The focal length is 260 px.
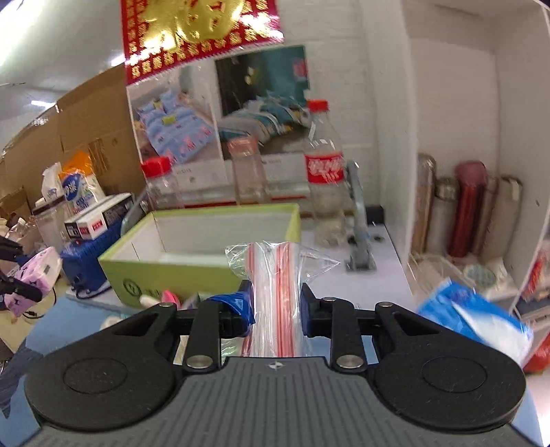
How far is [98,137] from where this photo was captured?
0.526 metres

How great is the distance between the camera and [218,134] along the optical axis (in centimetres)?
49.3

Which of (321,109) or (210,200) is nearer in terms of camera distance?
(321,109)

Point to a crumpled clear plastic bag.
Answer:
(275,274)

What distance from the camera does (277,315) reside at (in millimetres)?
123

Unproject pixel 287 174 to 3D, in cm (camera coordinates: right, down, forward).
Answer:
(2.2, -10.6, 51.9)

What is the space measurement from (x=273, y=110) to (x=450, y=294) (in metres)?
0.429

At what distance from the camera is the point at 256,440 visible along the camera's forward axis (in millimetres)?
33

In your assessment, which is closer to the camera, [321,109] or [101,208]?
[321,109]

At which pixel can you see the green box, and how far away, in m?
(172, 277), 0.291 m

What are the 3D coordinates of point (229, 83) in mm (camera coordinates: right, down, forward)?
(-93, -279, 443)

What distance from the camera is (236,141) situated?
391mm

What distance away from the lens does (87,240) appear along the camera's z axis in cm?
40.7

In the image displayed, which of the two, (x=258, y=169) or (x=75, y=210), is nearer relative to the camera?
(x=258, y=169)

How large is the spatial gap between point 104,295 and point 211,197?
0.932 feet

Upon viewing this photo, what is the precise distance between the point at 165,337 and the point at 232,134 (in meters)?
0.478

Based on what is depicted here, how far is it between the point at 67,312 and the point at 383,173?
678mm

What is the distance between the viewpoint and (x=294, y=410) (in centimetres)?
4.1

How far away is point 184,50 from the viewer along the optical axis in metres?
0.415

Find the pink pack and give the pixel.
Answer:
[38, 274]
